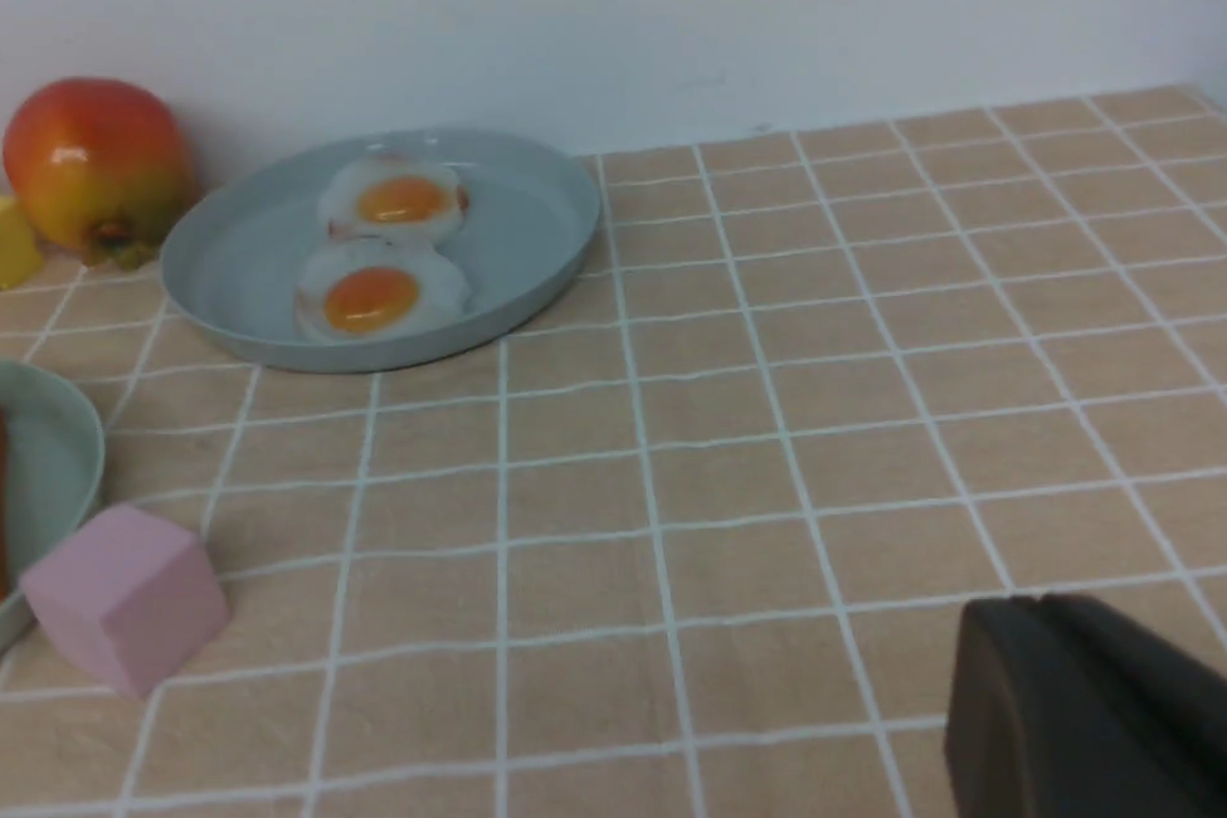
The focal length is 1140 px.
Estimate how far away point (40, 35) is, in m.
0.52
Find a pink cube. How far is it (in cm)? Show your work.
Location: (122, 590)
Edges: (59, 654), (201, 542)
Size in pixels = sqrt((201 - 59)**2 + (654 - 542)**2) = 181 px
Physical size ~ 5.1 cm
Depth = focal length * physical size / size in pixels = 1140 * 5.1 / 181 = 32.1 cm
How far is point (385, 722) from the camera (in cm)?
30.3
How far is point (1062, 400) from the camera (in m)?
0.38
